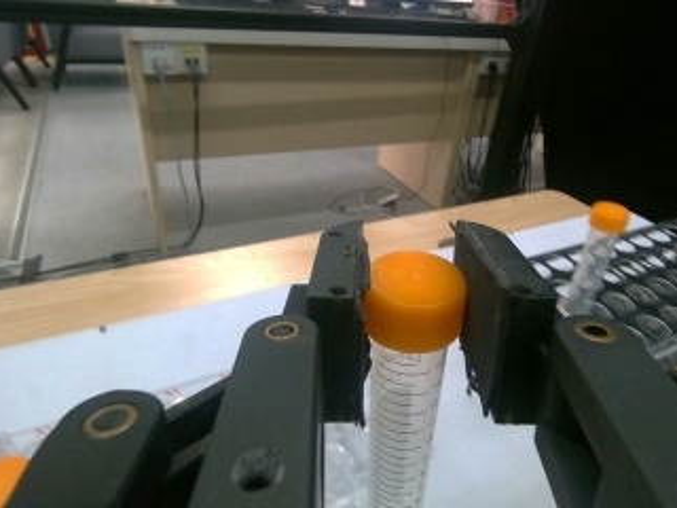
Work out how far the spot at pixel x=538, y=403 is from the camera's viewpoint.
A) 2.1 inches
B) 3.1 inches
B
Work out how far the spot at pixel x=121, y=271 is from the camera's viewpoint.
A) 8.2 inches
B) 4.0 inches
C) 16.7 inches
C
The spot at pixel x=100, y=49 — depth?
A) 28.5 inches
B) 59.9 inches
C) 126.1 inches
C
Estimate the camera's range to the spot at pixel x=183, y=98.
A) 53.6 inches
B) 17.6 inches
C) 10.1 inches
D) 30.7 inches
A
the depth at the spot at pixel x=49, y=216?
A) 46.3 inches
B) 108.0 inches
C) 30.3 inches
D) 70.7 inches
D
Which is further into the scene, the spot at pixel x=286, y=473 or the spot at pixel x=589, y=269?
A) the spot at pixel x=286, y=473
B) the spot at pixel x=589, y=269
B
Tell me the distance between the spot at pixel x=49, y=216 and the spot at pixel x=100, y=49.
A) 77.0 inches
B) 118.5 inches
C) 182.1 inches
A
